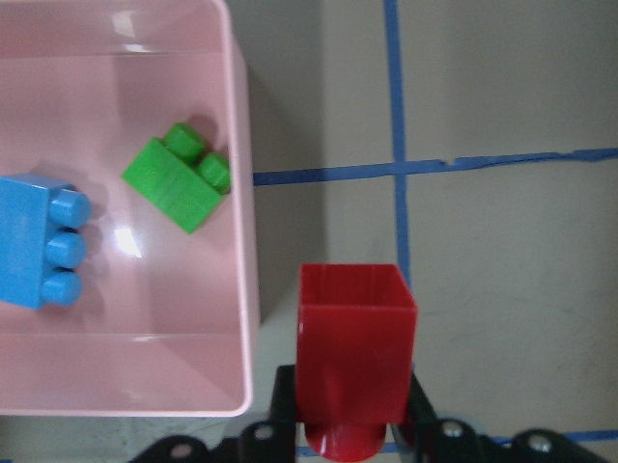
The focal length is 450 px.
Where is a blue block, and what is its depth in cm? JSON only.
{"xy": [42, 209], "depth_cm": 31.8}
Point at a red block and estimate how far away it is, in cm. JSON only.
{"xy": [357, 308], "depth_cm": 12.0}
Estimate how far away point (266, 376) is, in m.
0.379
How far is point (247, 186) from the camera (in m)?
0.309
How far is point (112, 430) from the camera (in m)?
0.393
